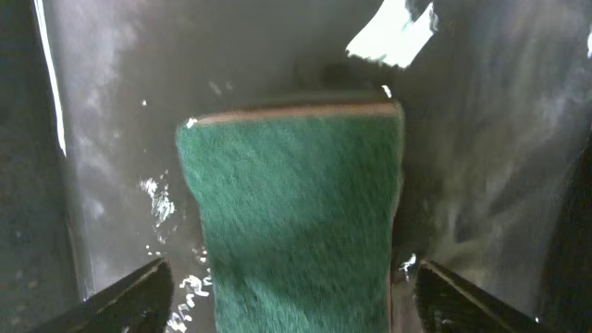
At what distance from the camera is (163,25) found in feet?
0.320

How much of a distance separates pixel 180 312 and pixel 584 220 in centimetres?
14.5

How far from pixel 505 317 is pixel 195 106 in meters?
0.101

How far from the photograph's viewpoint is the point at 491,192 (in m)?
0.095

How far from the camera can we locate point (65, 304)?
0.398ft

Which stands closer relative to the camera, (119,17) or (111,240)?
(119,17)

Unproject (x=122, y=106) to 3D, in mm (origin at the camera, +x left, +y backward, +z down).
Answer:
(61, -107, -21)

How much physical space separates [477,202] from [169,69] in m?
0.111

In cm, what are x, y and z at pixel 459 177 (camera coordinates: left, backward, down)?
(-5.3, -9.5, 0.4)

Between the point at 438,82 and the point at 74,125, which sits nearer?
the point at 438,82

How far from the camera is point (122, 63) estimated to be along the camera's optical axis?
0.337 ft

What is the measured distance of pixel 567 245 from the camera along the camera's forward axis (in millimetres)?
92

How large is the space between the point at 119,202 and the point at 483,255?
134 millimetres

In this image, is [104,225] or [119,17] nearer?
[119,17]

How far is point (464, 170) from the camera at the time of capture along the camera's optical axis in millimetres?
94

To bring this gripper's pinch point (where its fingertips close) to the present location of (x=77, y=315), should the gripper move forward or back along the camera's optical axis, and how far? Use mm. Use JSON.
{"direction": "back", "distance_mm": 35}

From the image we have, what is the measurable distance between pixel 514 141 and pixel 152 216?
128mm

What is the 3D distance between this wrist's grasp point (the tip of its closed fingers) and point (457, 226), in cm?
5.7

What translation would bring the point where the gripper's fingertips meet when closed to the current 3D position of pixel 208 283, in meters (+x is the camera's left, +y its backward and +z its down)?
(0.034, -0.025, 0.013)

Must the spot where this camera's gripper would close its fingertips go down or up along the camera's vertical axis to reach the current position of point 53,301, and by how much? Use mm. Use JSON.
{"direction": "down", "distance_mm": 18}

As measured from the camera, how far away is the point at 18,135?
0.099m

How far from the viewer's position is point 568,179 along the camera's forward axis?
0.090 meters

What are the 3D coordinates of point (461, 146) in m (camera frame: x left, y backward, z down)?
(-0.052, -0.093, -0.006)

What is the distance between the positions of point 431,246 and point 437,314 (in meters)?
0.026

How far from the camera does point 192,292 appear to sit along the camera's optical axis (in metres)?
0.122
